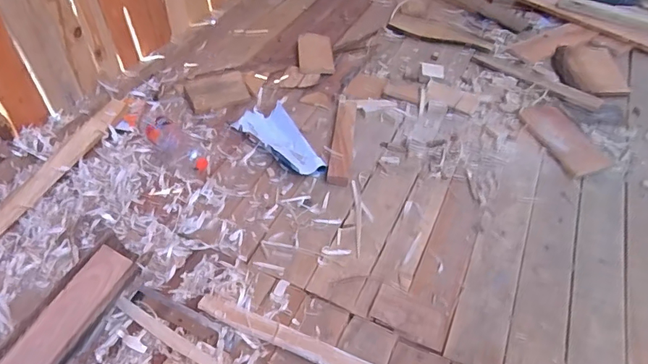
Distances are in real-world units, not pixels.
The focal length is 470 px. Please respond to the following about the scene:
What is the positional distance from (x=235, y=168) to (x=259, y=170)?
0.054 m

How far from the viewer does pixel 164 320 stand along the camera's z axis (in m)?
0.747

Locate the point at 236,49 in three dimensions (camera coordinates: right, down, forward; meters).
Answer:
(-0.265, -0.397, 1.411)

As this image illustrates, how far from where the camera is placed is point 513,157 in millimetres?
1133

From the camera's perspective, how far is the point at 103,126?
3.436ft

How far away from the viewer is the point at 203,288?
79.7 centimetres

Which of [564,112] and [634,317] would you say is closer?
[634,317]

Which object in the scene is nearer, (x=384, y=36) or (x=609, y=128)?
(x=609, y=128)

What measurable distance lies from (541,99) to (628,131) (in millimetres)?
217

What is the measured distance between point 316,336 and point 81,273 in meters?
0.399

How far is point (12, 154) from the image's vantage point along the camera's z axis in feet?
3.095

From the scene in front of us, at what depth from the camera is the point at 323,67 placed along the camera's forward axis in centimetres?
129.7

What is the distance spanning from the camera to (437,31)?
1.554 metres

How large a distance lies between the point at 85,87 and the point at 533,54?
1261mm

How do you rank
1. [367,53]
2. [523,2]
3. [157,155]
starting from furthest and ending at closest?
1. [523,2]
2. [367,53]
3. [157,155]

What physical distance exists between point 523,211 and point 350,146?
1.304ft

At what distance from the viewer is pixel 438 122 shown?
1.210 metres

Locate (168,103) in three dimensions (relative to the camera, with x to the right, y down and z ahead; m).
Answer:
(-0.396, -0.197, 1.171)

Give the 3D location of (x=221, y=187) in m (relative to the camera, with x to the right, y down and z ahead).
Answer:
(-0.220, 0.011, 0.983)

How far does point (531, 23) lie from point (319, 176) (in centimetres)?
101.5

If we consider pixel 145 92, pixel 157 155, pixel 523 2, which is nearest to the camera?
pixel 157 155

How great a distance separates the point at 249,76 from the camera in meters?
1.268

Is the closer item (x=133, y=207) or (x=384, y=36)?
(x=133, y=207)
